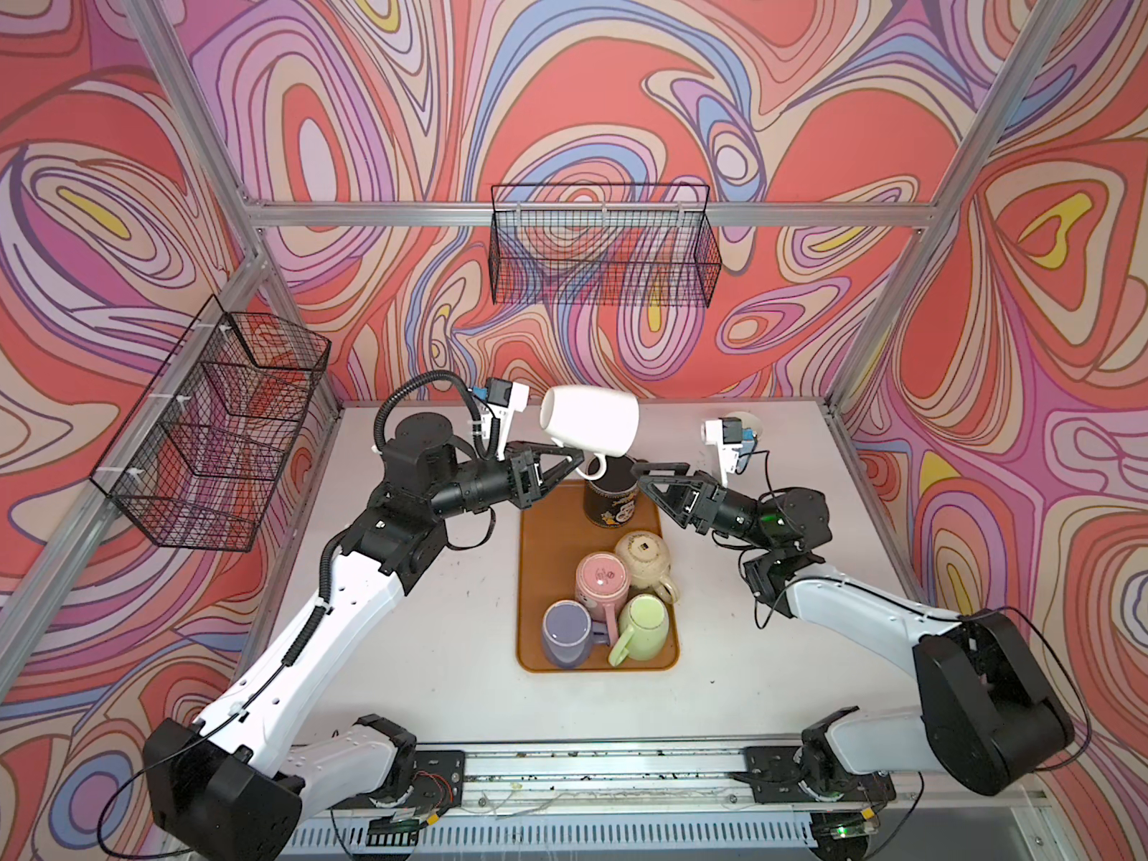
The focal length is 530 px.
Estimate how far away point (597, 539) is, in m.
1.005
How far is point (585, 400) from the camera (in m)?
0.627
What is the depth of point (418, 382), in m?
0.480
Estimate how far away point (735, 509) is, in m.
0.665
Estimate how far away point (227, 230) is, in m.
0.886
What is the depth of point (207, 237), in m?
0.840
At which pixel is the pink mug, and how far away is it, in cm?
(603, 577), 83.1 cm
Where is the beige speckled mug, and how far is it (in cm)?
(646, 555), 88.2 cm
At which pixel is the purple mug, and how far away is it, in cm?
(568, 628), 81.2 cm
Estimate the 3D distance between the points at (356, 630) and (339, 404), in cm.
88.7
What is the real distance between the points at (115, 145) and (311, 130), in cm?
26.5
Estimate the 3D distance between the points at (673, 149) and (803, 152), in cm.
21.1
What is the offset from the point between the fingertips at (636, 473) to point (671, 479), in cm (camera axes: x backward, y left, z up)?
4.6, -3.5, -0.5
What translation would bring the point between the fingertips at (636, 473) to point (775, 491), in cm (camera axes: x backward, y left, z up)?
4.1, -16.5, -2.0
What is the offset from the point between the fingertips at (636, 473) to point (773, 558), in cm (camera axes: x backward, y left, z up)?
3.6, -16.3, -10.3
